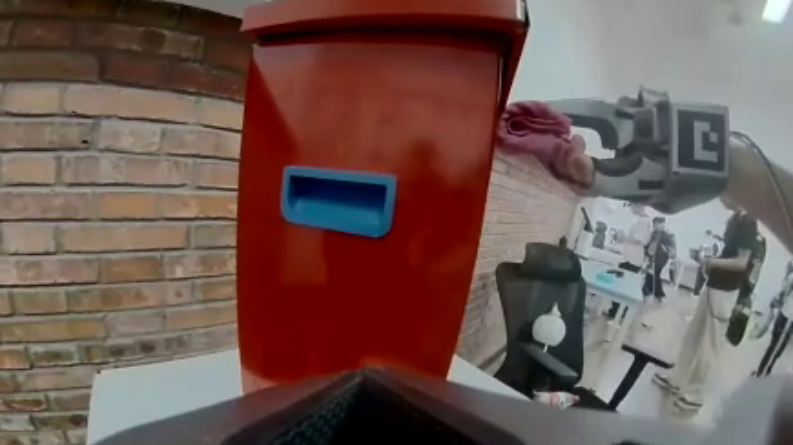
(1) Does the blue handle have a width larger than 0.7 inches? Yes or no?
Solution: yes
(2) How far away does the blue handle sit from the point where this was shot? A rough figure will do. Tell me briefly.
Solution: It's about 7 inches away.
